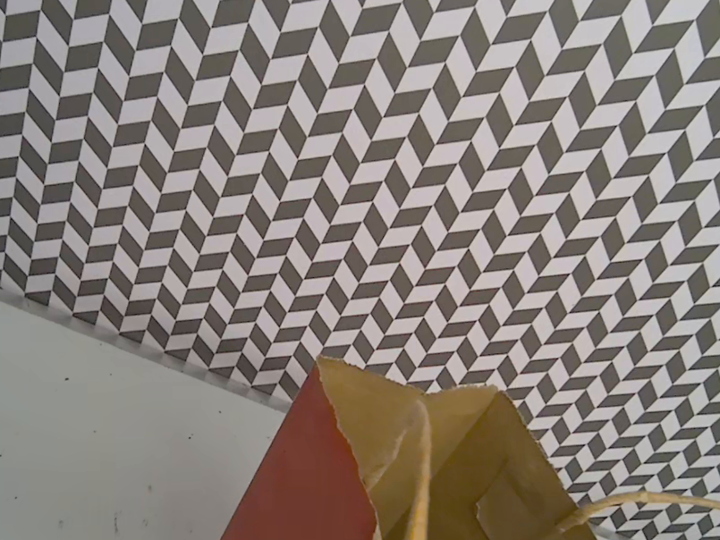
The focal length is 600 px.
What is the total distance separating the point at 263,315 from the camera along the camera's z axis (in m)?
0.556

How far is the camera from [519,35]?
0.459 metres

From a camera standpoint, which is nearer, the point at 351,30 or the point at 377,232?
the point at 351,30

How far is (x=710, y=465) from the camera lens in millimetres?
708

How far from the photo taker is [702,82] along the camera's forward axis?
0.494 metres

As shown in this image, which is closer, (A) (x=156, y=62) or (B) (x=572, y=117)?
(A) (x=156, y=62)

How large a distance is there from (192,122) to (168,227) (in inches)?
3.63

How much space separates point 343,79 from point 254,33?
2.85 inches

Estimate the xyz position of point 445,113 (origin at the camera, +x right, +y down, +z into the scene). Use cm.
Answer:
(6.1, -10.9, 48.0)

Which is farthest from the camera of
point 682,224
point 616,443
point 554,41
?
point 616,443

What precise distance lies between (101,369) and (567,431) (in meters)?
0.476

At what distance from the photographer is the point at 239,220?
0.504 metres

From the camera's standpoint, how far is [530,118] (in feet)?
1.605

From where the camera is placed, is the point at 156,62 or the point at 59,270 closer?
the point at 156,62

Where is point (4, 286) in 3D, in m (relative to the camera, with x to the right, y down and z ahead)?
(-0.335, 0.015, 0.515)

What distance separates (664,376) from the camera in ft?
2.085

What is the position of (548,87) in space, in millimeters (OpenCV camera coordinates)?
(133, -124, 480)

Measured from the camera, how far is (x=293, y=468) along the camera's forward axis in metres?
0.249

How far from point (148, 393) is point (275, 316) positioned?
0.449 feet

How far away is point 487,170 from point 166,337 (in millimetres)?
320

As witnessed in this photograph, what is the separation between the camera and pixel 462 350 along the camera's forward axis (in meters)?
0.596

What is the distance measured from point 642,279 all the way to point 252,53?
381 millimetres

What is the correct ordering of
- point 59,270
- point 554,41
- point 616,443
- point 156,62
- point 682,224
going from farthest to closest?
point 616,443
point 682,224
point 59,270
point 554,41
point 156,62
